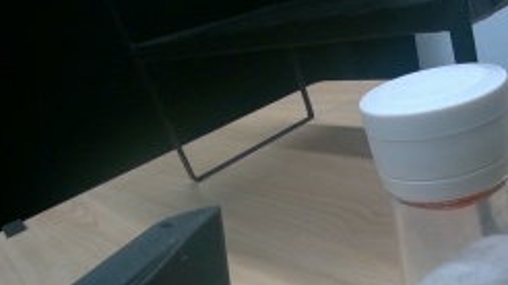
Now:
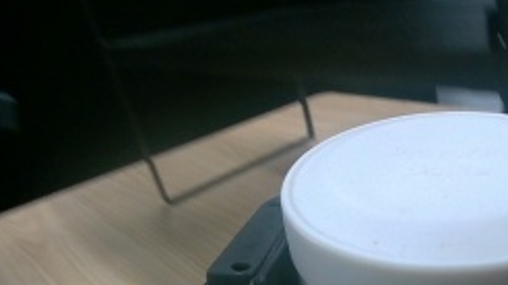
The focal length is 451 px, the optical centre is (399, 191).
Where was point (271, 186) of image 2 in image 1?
[283, 158]
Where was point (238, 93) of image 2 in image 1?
[234, 96]
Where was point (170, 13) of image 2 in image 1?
[163, 26]
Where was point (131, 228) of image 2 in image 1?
[168, 202]
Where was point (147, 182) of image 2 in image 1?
[174, 168]
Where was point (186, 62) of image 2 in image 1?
[209, 49]
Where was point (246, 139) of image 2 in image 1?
[253, 126]
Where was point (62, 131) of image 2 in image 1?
[75, 146]
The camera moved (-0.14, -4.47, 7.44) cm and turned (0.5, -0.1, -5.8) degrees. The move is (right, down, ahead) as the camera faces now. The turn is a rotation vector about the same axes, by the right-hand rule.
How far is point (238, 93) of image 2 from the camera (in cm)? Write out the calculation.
In image 1: (234, 96)
Lens distortion: small
Corrected for the turn = (234, 96) rotated by (-0.5, 0.1, 5.8) degrees = (245, 84)
Shift in y = 84 - 93 = -9 px, too small to triangulate
Depth by eye ~ 135.3 cm
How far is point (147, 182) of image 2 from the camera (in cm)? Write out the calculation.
In image 1: (174, 168)
Lens distortion: small
Corrected for the turn = (174, 168) rotated by (-0.5, 0.1, 5.8) degrees = (178, 149)
Shift in y = 149 - 182 = -33 px
Pixels from centre = 149 - 191 = -42 px
Depth = (focal length * move down - pixels from centre * move ahead) / shift = (451 * (-4.47) - (-42) * 7.44) / (-33) = (-2015.97 - (-312.48)) / (-33) = -1703.49 / (-33) = 51.6 cm
